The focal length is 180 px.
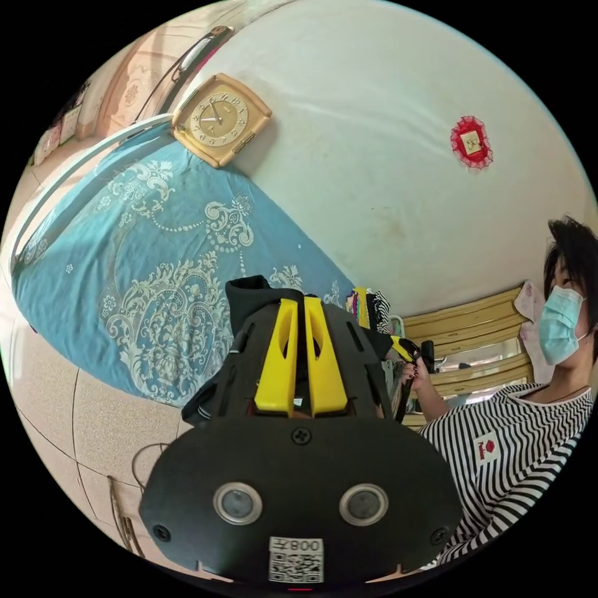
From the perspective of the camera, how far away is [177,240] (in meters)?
0.484

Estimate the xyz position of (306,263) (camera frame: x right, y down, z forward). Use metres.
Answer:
(0.020, -0.229, 0.967)

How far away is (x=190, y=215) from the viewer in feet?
1.740

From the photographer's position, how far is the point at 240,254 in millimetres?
654

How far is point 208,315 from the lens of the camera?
523 mm

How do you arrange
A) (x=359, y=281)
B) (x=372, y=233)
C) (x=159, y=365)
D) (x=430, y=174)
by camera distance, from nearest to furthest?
1. (x=159, y=365)
2. (x=430, y=174)
3. (x=372, y=233)
4. (x=359, y=281)

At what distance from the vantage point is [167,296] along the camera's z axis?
17.18 inches

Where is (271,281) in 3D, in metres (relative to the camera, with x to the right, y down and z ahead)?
(-0.132, -0.095, 0.744)

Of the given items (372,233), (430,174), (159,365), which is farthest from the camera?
(372,233)

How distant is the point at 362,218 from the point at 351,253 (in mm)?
292

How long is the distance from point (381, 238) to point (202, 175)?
103.7cm

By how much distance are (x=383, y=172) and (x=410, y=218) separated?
1.045 ft

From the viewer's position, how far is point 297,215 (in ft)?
3.156

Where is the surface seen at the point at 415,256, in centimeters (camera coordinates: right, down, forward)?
(76.7, -32.5, 102.6)

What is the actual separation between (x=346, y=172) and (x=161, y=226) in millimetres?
816

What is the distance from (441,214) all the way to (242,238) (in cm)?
105.0

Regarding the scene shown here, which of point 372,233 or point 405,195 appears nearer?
point 405,195

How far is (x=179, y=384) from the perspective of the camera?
1.338 feet

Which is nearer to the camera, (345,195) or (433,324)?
(345,195)

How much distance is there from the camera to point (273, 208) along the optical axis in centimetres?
88.1

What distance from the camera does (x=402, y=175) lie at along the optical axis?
0.616 meters

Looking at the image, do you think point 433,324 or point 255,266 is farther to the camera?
point 433,324

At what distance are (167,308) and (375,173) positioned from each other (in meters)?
1.000
